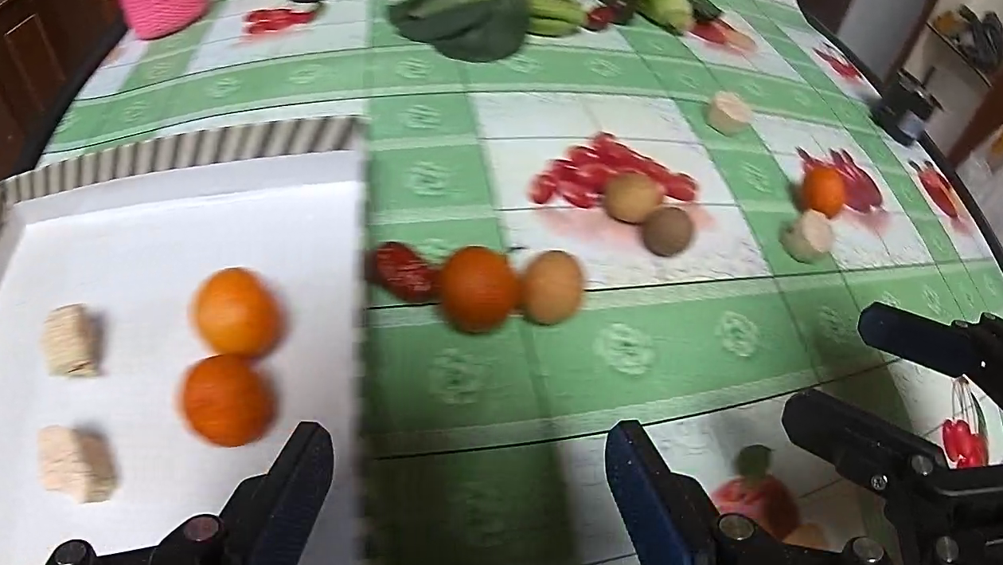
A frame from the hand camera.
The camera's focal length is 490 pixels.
Q: If this photo were rotated 90 degrees clockwise, would the round brown fruit @ (552,280) be below or above the brown crumbly block @ (69,330)?
A: below
Q: If a robot that mixes up left and right were told to grab the one on the left in this view, which of the round brown fruit @ (552,280) or the brown crumbly block @ (69,330) would it grab?
A: the round brown fruit
Q: To centre the white tray @ (104,241) by trimming the frame, which side should I trim, right or left?
A: right
